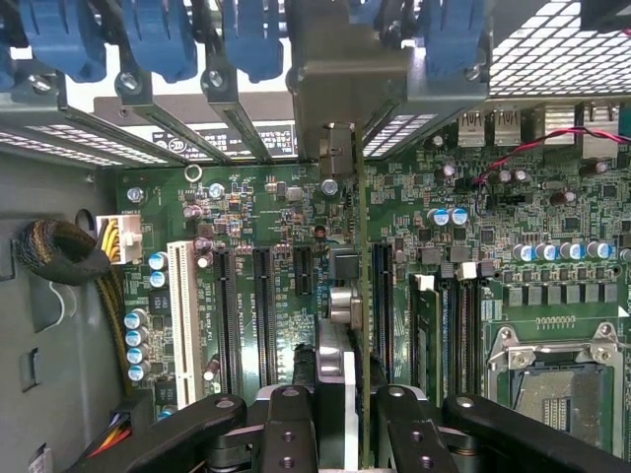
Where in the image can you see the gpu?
(336,366)

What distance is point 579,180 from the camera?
0.671ft

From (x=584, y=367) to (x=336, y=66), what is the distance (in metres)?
0.216

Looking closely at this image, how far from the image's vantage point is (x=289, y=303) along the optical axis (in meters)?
0.205

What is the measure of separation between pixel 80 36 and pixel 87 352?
0.493 feet

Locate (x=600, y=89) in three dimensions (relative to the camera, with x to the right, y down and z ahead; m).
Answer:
(0.119, -0.063, 0.160)

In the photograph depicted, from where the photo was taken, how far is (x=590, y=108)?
0.173 metres

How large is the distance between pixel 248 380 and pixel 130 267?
0.086 m

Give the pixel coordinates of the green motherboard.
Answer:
(256, 257)

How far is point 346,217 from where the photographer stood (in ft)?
0.665

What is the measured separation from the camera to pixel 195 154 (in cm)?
16.9

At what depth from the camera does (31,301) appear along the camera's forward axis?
146mm

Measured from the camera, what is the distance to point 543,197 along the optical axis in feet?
0.672

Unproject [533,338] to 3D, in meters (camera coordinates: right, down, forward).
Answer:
(0.119, 0.053, 0.209)

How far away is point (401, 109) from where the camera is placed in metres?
0.101

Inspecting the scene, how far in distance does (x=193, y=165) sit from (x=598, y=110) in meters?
0.192
